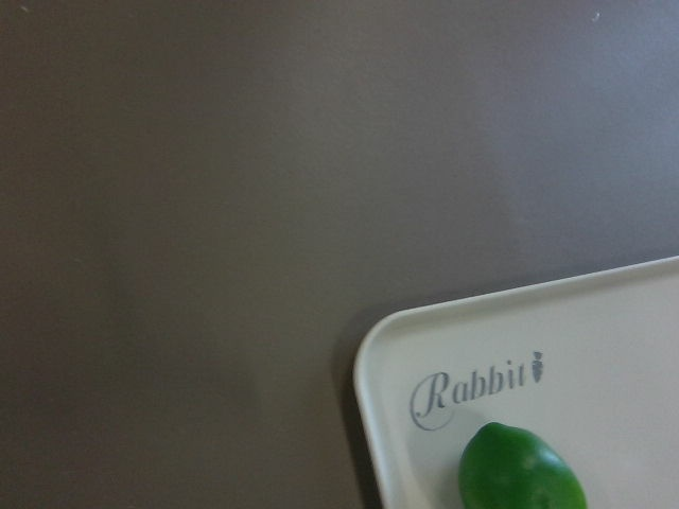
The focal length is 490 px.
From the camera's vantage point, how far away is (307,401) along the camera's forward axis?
249 mm

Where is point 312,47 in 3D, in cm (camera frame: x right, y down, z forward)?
(-1.6, -12.5, 29.4)

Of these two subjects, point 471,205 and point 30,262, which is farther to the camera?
point 471,205

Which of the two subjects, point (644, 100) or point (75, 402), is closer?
point (75, 402)

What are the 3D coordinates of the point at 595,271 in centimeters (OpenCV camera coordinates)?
(16.3, 0.9, 31.5)

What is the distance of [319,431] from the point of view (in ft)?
0.81

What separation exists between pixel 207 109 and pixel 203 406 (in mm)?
155

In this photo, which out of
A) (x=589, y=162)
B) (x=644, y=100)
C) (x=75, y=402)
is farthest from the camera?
(x=644, y=100)

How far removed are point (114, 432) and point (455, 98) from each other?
0.880 ft

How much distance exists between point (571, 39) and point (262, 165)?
9.79 inches

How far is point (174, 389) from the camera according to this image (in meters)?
0.23

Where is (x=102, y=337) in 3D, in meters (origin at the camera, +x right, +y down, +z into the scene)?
(-0.111, 0.038, 0.230)

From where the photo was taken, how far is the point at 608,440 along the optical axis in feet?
0.95

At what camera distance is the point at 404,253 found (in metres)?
0.28

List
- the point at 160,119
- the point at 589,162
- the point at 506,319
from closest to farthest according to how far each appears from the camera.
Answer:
the point at 160,119, the point at 506,319, the point at 589,162

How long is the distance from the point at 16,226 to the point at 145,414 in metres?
0.11

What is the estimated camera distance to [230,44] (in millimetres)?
280

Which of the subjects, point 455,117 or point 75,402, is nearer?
point 75,402

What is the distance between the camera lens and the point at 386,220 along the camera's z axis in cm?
28.3

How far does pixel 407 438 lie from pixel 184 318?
0.13m

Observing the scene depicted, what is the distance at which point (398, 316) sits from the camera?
0.847 ft

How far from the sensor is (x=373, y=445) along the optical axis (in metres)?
0.24
